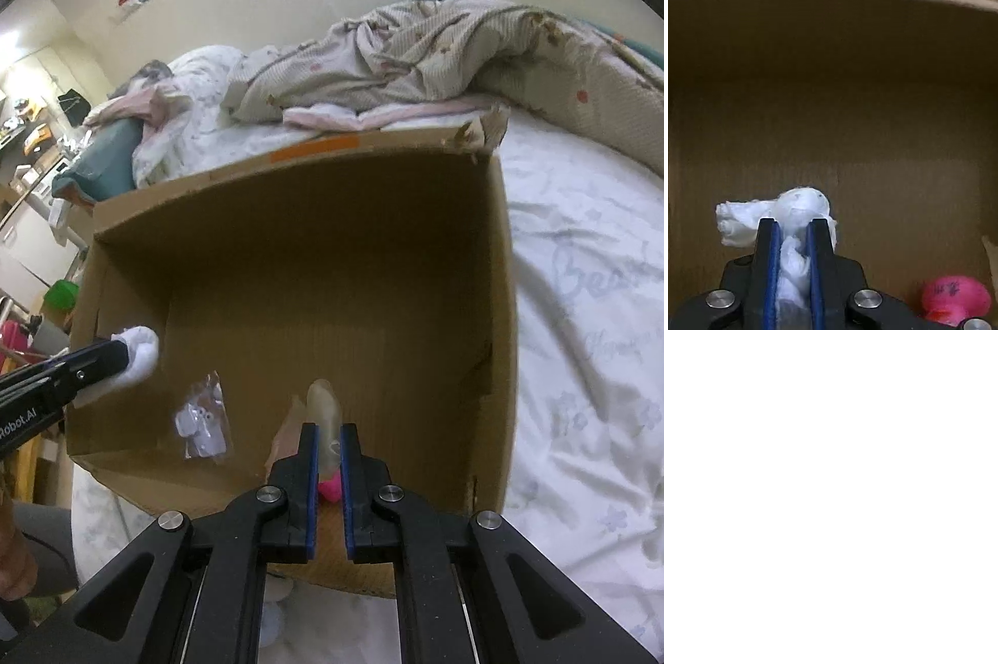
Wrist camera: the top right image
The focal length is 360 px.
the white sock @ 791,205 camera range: 13.1 cm
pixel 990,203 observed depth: 24.9 cm
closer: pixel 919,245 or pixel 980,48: Pixel 980,48
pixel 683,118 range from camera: 20.7 cm
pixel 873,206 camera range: 22.8 cm
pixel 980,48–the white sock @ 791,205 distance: 14.1 cm
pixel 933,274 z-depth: 23.0 cm
